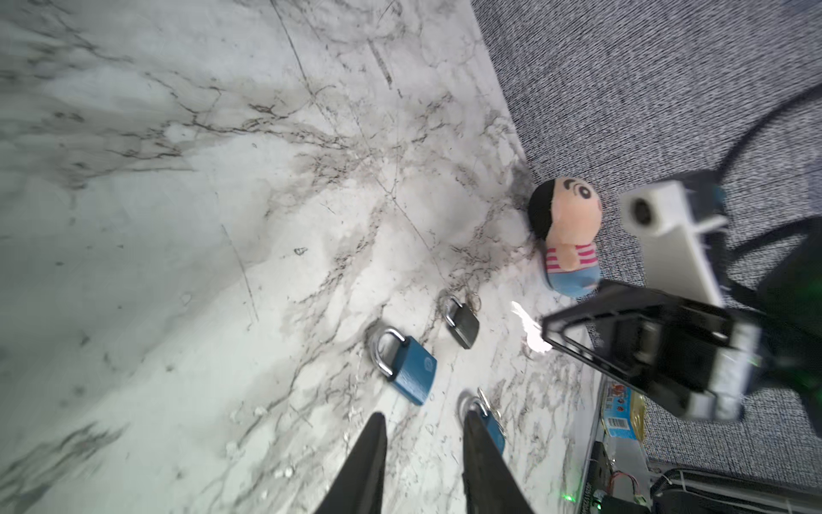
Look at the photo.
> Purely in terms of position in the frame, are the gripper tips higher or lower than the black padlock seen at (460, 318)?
Lower.
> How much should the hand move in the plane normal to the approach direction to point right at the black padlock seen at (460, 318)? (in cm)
3.9 centimeters to the right, then 8.2 centimeters down.
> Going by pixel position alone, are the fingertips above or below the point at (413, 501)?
Above.
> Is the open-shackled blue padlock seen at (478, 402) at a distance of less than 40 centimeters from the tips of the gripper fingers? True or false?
True.
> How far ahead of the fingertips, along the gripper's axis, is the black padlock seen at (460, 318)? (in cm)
16.5 centimeters.
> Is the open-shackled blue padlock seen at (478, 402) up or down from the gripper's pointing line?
Down.
